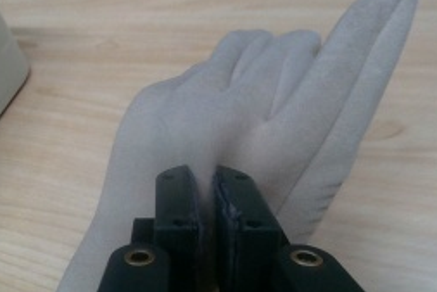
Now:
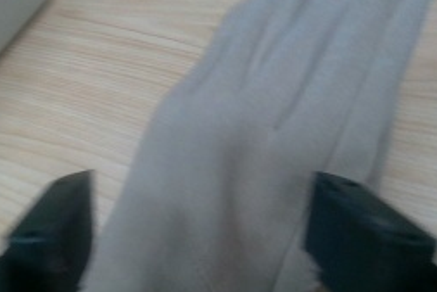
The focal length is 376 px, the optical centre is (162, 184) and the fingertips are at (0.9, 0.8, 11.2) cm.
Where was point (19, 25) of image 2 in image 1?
[4, 105]
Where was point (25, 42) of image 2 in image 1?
[9, 119]
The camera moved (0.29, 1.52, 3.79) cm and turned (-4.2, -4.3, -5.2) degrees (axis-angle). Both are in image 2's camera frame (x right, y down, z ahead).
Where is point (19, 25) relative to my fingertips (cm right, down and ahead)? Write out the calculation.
Same point in image 1: (4, 105)
Lens distortion: small
With the camera's turn undone = (4, 105) rotated by (4.2, 4.3, 5.2) degrees = (42, 66)
Parallax in y = 66 - 25 = 41 px
Pixels from centre = 66 - 184 = -118 px
Depth = (focal length × move down - pixels from centre × move ahead) / parallax = (376 × 1.52 - (-118) × 3.79) / 41 = (571.52 - (-447.22)) / 41 = 1018.74 / 41 = 24.8 cm
Right of the camera = (x - centre x) × depth / focal length = (19 - 162) × 24.8 / 376 = -9.4 cm
Down from the camera = (y - centre y) × depth / focal length = (25 - 184) × 24.8 / 376 = -10.5 cm
From the fingertips = (right, down, depth) - fingertips = (-9.4, -10.5, 24.8) - (0.9, 0.8, 11.2) = (-10.3, -11.3, 13.6) cm
Between the fingers? no
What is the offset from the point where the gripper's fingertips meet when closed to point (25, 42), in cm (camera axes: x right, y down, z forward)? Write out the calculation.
Same point in image 1: (9, 119)
Lens distortion: small
With the camera's turn undone = (9, 119) rotated by (4.2, 4.3, 5.2) degrees = (46, 80)
Parallax in y = 80 - 42 = 38 px
Pixels from centre = 80 - 184 = -104 px
Depth = (focal length × move down - pixels from centre × move ahead) / parallax = (376 × 1.52 - (-104) × 3.79) / 38 = (571.52 - (-394.16)) / 38 = 965.68 / 38 = 25.4 cm
Right of the camera = (x - centre x) × depth / focal length = (25 - 162) × 25.4 / 376 = -9.3 cm
Down from the camera = (y - centre y) × depth / focal length = (42 - 184) × 25.4 / 376 = -9.6 cm
From the fingertips = (right, down, depth) - fingertips = (-9.3, -9.6, 25.4) - (0.9, 0.8, 11.2) = (-10.2, -10.4, 14.2) cm
Between the fingers? no
